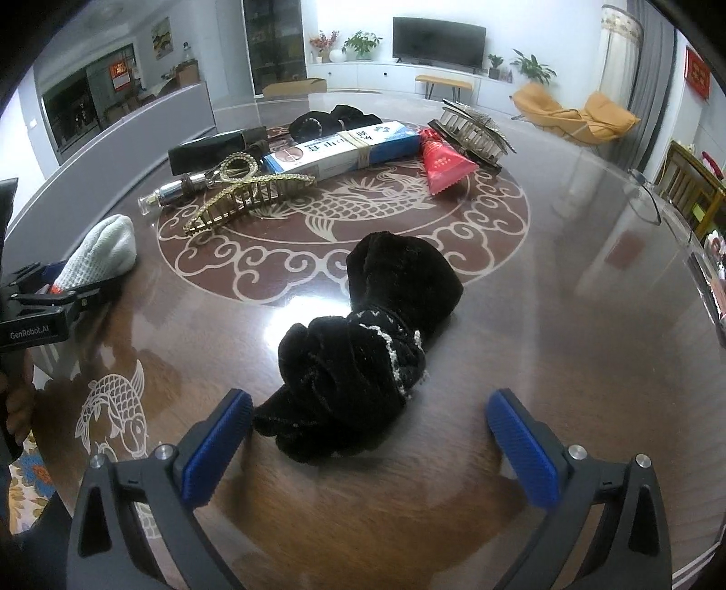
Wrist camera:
Is there a blue-and-white long carton in view?

Yes.

The surface at <501, 356> vs the surface at <381, 353>: is the first one farther from the camera?

Yes.

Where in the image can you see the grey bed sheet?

Not in the image.

Locate the red flat tube with one point.

<443, 161>

Locate a large silvery comb-like clip with one point.

<474, 127>

